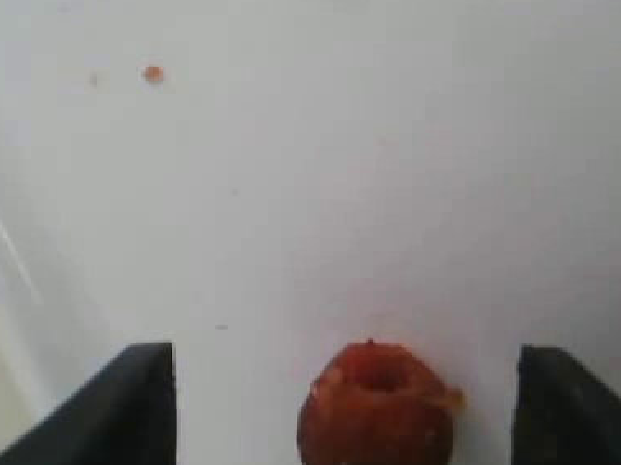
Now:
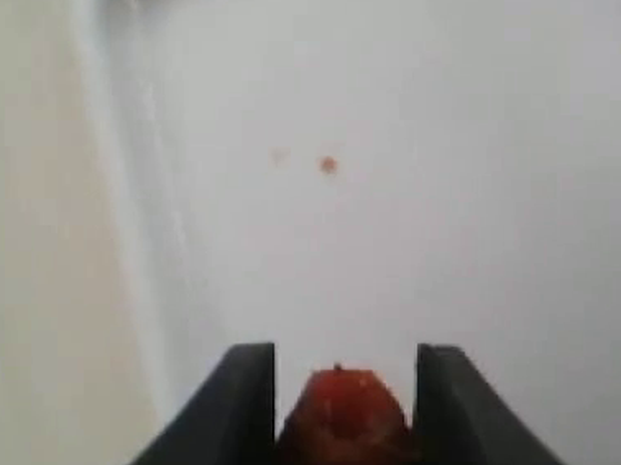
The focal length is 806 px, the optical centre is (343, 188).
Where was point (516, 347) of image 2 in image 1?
[422, 229]
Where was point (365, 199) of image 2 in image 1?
[205, 101]
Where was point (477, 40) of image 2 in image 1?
out of view
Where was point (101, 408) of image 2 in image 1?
out of view
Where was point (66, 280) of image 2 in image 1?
out of view
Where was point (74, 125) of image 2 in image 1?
out of view
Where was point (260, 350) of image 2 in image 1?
on the gripper
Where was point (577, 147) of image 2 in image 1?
out of view
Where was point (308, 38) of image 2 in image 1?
out of view
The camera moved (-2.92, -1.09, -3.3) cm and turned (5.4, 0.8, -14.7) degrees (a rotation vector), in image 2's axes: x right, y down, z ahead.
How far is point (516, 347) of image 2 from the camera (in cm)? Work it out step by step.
Same point in image 1: (422, 229)
Lens distortion: small
Corrected for the turn = (422, 229) rotated by (-5.4, -0.8, 14.7) degrees = (389, 322)
Disparity in x = 389 - 516 = -127 px
Pixels from centre = 389 - 343 = 46 px
Depth = (focal length × move right - pixels from centre × move ahead) / disparity = (806 × (-2.92) - 46 × (-3.3)) / (-127) = (-2353.52 - (-151.8)) / (-127) = -2201.72 / (-127) = 17.3 cm
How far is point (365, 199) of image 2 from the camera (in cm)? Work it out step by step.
Same point in image 1: (205, 101)
Lens distortion: small
Corrected for the turn = (205, 101) rotated by (-5.4, -0.8, 14.7) degrees = (211, 143)
Disparity in x = 211 - 365 = -154 px
Pixels from centre = 211 - 343 = -132 px
Depth = (focal length × move right - pixels from centre × move ahead) / disparity = (806 × (-2.92) - (-132) × (-3.3)) / (-154) = (-2353.52 - 435.6) / (-154) = -2789.12 / (-154) = 18.1 cm
